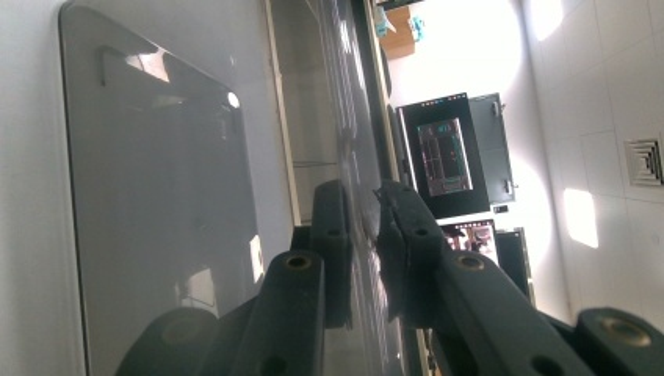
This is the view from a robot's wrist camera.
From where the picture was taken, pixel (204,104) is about 251 millimetres away.
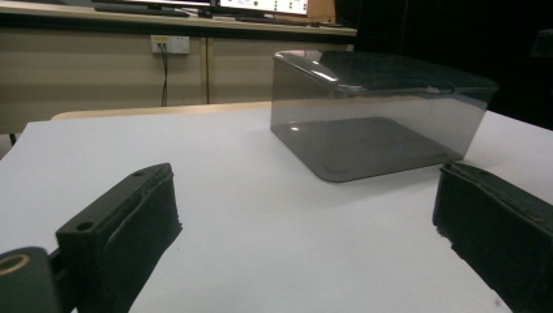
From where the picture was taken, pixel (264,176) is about 292 millimetres away.
